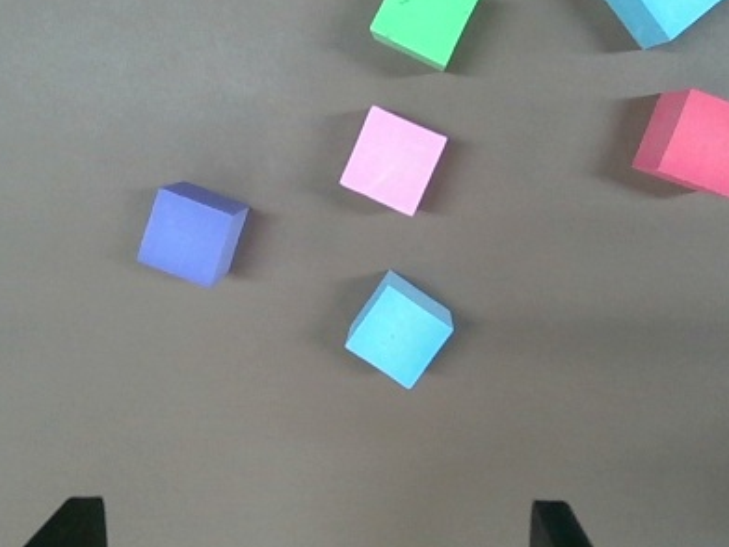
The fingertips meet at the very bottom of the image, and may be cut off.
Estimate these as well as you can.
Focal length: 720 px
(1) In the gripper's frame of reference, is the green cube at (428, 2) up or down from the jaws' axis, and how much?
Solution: up 21.7 centimetres
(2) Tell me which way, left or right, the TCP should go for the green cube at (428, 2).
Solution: right
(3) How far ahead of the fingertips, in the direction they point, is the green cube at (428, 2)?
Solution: ~35.5 centimetres
